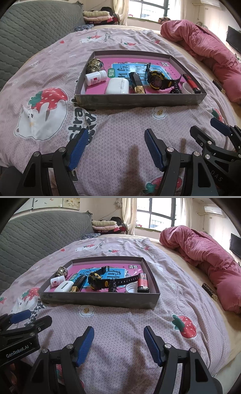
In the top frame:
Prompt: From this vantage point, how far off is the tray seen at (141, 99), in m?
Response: Approximately 0.167m

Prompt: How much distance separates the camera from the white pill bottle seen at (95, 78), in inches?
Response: Approximately 8.0in

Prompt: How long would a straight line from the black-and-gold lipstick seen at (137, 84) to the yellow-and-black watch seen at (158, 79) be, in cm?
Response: Approximately 4.9cm

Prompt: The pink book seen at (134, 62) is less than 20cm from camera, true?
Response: Nope

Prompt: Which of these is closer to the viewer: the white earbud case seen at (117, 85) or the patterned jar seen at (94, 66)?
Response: The white earbud case

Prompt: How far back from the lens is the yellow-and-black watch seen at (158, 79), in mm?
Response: Approximately 193mm

